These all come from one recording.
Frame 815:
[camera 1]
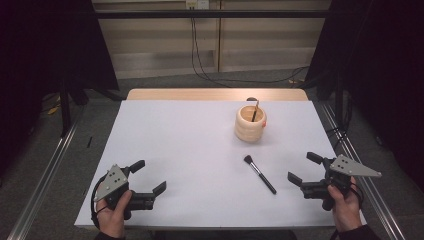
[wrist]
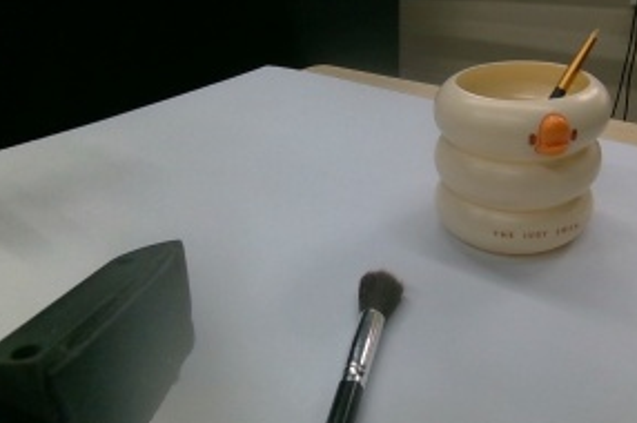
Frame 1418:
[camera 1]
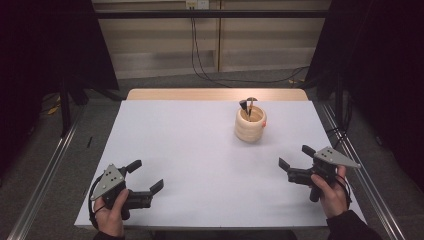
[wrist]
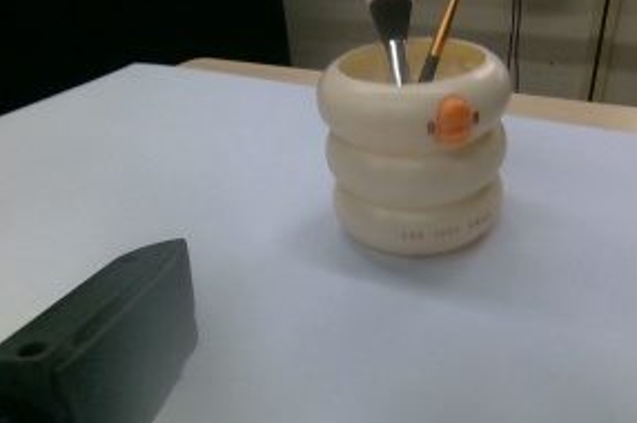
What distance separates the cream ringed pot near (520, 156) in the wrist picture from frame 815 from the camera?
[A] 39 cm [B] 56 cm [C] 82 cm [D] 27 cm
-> [D] 27 cm
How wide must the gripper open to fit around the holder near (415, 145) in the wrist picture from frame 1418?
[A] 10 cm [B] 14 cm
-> [A] 10 cm
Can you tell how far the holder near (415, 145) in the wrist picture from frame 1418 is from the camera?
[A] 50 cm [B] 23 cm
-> [B] 23 cm
